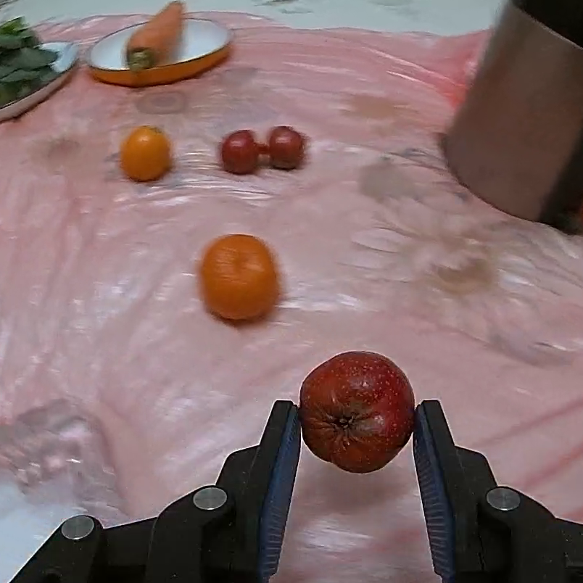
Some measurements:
Starting at the small red fruit at (356, 400) and applying the offset to the small orange fruit at (235, 273) twice, on which side of the small orange fruit at (235, 273) do you land, right or left?
A) right B) left
B)
If the small orange fruit at (235, 273) and the small red fruit at (356, 400) traded places, would the small red fruit at (356, 400) end up to the left or right of the small orange fruit at (235, 273)?
A) right B) left
B)
Suppose a depth sensor's output is colored so far things are bright and near things are dark. Which of the small red fruit at (356, 400) or the small orange fruit at (235, 273) shows up darker?
A) the small red fruit B) the small orange fruit
A)
